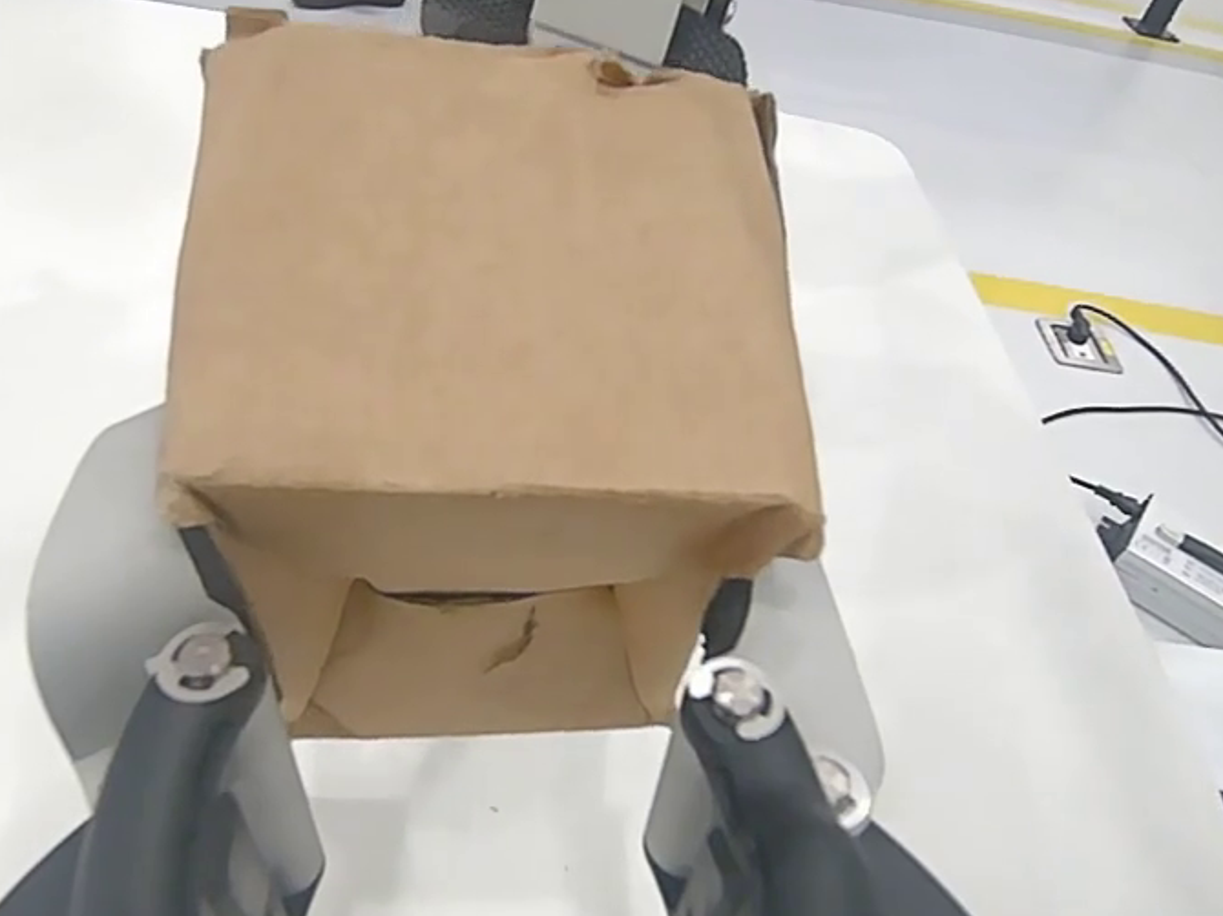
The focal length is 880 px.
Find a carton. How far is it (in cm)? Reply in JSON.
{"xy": [484, 272], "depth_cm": 10.1}
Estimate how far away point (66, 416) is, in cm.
31.0
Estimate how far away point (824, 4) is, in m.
2.562
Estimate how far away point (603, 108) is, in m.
0.111
